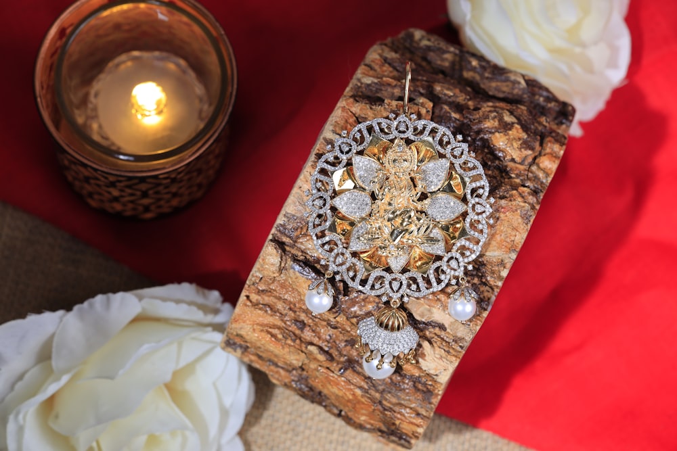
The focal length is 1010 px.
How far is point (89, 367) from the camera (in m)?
0.297
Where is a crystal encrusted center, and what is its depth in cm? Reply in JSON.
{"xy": [399, 205], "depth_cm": 27.4}
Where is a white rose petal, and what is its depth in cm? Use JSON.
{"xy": [91, 328], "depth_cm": 29.4}
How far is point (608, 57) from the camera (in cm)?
32.1
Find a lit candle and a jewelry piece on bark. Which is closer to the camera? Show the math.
Lit candle: pixel (146, 103), depth ≈ 31.8 cm
Jewelry piece on bark: pixel (397, 225), depth ≈ 27.3 cm
Depths: 27.3 < 31.8
Closer to the camera: jewelry piece on bark
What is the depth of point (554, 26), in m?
0.306
